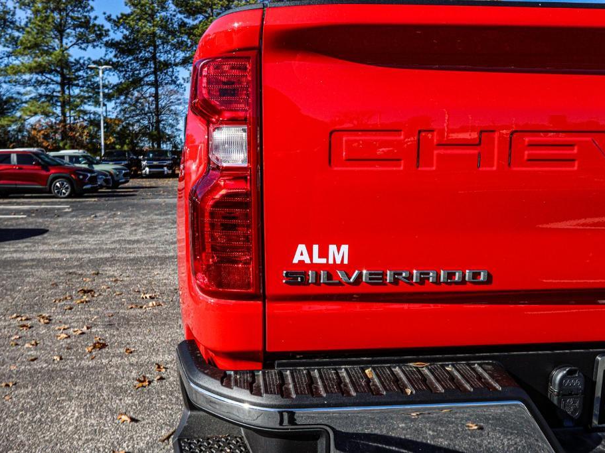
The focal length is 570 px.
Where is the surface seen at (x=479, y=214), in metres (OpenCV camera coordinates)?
(0.56, -0.04, 1.80)

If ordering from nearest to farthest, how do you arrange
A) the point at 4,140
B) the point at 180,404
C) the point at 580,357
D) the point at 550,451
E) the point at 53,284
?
the point at 550,451
the point at 580,357
the point at 180,404
the point at 53,284
the point at 4,140

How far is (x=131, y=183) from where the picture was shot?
29.5 metres

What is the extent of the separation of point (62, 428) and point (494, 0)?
10.2 feet

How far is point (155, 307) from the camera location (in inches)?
231

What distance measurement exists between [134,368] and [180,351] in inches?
93.5

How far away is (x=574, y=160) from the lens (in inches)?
69.3

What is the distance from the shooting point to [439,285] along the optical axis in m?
1.84

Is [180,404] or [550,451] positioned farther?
[180,404]

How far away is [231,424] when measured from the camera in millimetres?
1847

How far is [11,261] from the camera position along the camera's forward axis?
835cm

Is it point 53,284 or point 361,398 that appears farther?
point 53,284

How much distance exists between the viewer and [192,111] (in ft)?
6.10

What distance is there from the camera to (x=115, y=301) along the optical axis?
611 centimetres

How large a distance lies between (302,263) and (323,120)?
0.45 m

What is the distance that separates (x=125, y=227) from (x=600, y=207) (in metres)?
11.1

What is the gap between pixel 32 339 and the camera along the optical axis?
485 cm

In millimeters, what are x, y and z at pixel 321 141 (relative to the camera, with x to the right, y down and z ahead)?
(59, -259, 1732)

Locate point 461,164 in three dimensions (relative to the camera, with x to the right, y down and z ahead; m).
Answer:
(0.49, -0.19, 1.76)

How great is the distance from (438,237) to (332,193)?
371 mm

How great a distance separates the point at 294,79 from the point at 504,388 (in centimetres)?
113

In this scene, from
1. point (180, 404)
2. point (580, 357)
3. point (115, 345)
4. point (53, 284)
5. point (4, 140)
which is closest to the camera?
point (580, 357)

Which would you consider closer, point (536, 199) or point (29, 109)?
point (536, 199)
